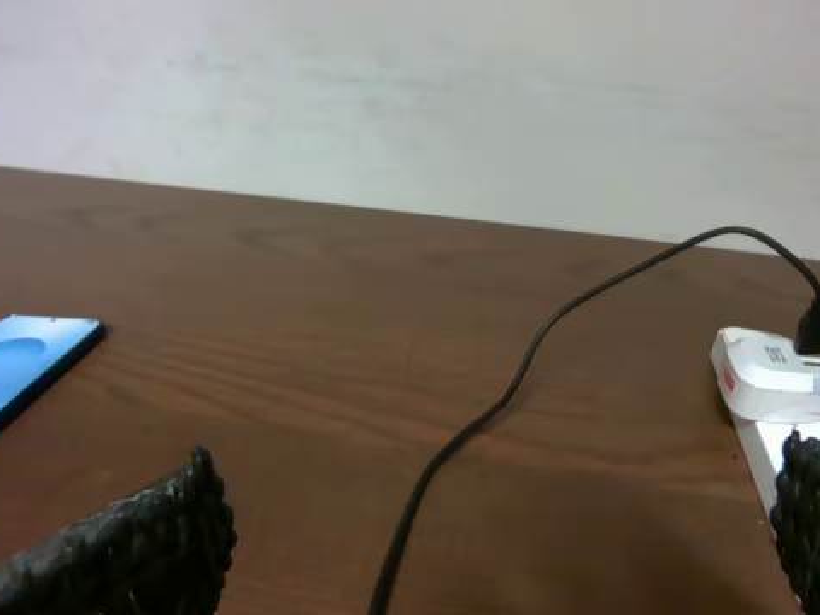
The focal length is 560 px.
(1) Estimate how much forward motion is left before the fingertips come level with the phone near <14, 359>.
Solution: 0.238m.
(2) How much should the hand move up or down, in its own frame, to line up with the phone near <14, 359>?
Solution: Down: 0.111m.
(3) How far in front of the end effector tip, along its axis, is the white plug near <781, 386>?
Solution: 0.193m.
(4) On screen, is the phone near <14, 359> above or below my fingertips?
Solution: Above.
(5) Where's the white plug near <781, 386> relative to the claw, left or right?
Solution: Right.
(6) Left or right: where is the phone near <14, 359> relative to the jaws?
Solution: Left.
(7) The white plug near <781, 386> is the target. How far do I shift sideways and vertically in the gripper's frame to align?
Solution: Right: 0.163m, down: 0.100m.
